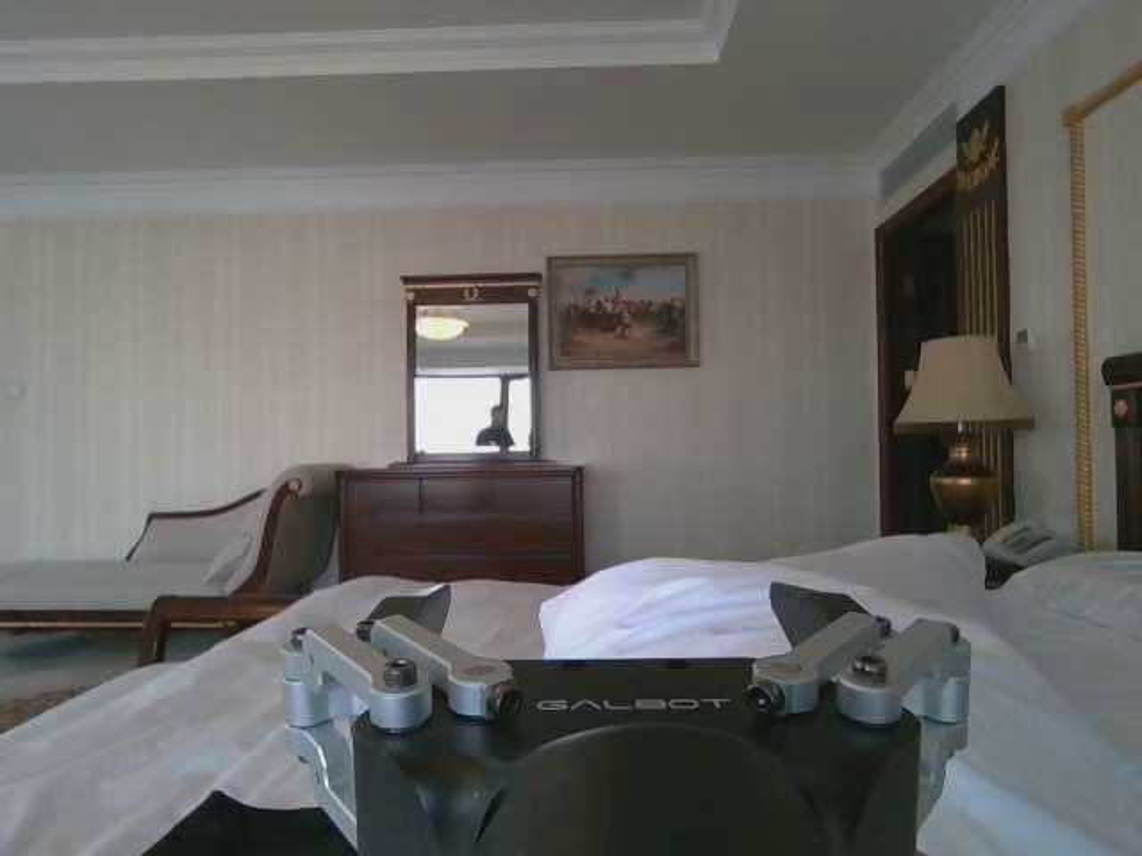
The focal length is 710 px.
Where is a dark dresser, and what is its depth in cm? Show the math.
Pixel: (418, 521)
Edge pixels: (339, 523), (582, 523)
Size in the image = 582 − 339 = 243 px
Real size ≈ 109.0 cm
Depth = focal length × real size / size in the image = 710 × 109.0 / 243 = 318.5 cm
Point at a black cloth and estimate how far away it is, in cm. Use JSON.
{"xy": [223, 828], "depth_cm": 53.9}
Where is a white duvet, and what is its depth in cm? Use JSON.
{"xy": [100, 774], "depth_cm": 71.3}
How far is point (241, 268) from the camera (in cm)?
363.6
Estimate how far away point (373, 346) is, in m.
3.613
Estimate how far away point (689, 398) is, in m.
3.573
